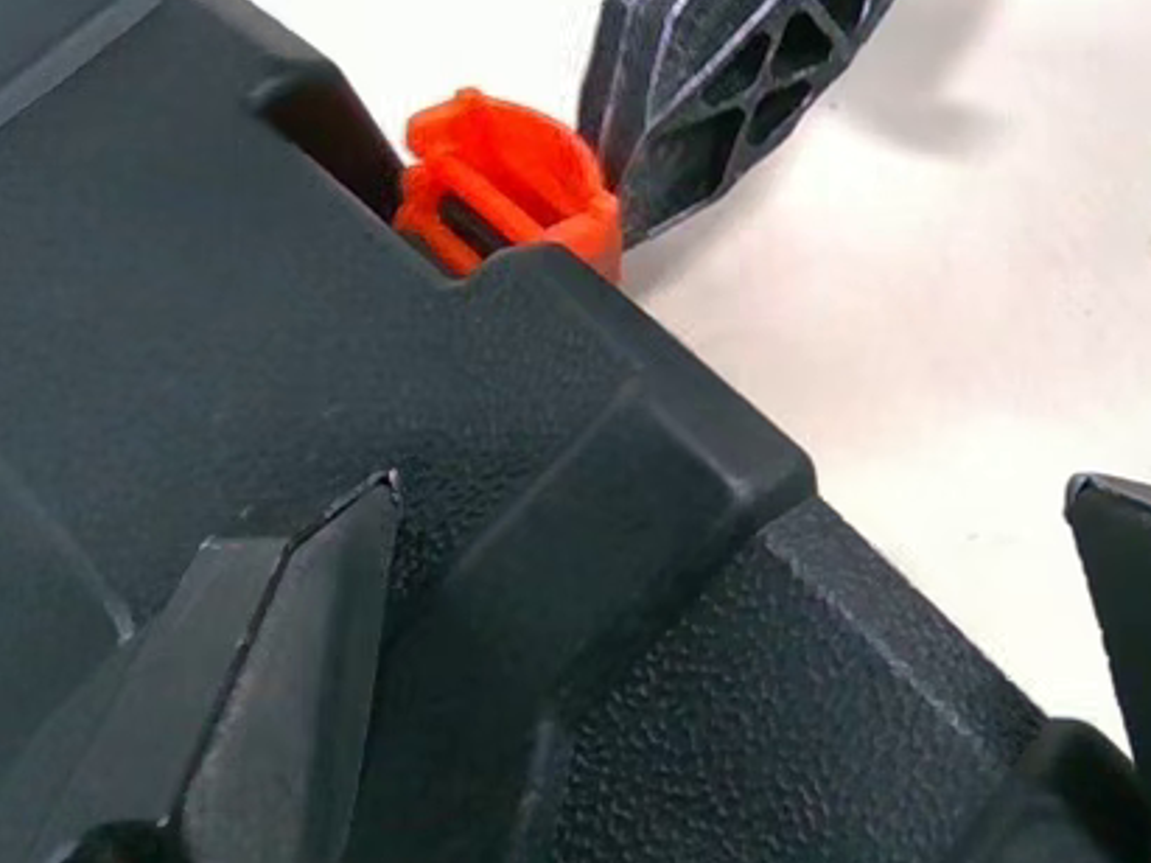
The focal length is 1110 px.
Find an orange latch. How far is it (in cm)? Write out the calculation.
Pixel: (502, 175)
Edges: (405, 182), (604, 186)
Size in pixels = √((604 - 405)² + (186 - 182)²) = 199 px
Physical size ≈ 2.6 cm
Depth = focal length × physical size / size in pixels = 1110 × 2.6 / 199 = 14.5 cm
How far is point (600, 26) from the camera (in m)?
0.14
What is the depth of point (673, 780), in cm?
9.8
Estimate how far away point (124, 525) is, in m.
0.10
